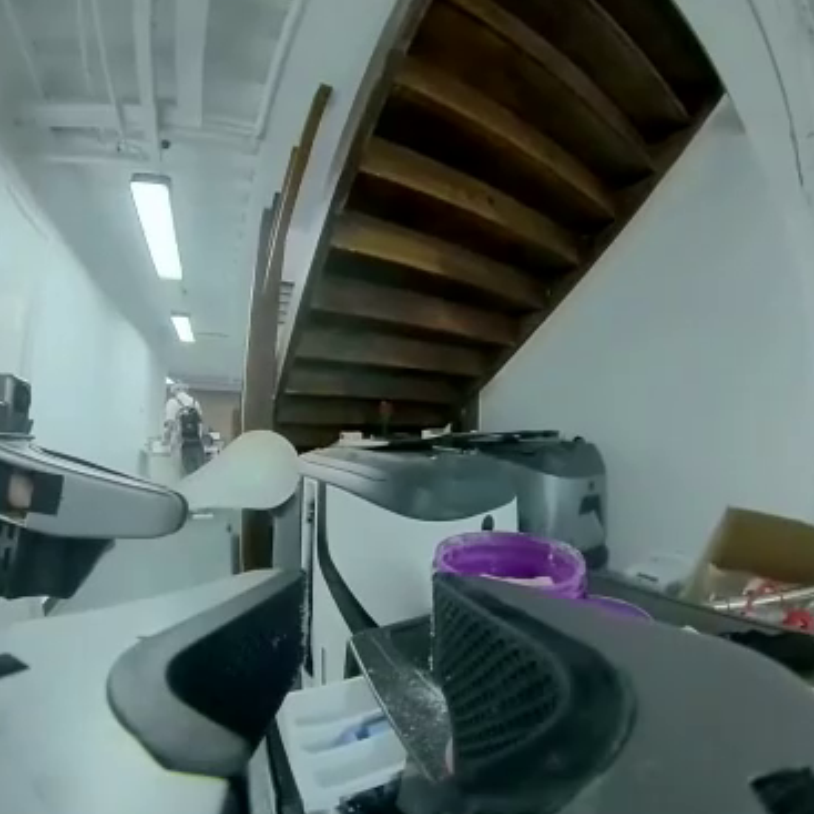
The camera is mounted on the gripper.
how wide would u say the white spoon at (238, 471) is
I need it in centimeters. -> about 6.2 centimeters
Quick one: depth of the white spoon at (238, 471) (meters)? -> about 0.190 meters
